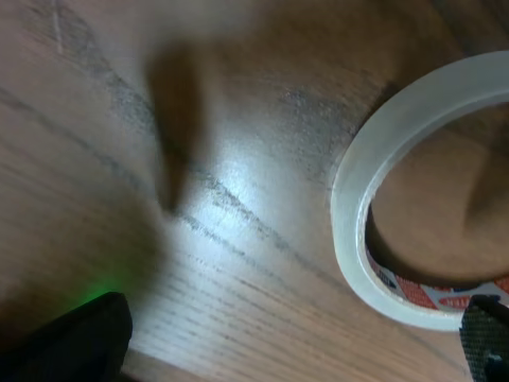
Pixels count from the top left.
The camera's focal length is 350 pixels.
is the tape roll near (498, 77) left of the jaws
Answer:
No.
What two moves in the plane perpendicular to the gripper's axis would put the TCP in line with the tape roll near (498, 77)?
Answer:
2.0 inches right, 2.4 inches up.
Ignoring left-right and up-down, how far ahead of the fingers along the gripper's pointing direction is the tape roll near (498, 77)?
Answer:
0.6 inches.
